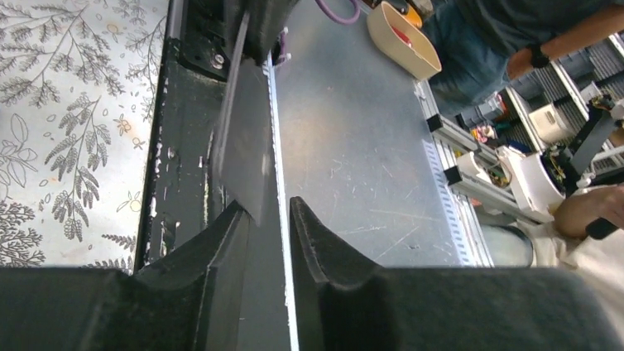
For the fingertips to be even with the metal plate located at (352, 136), the arm must advance 246 mm.
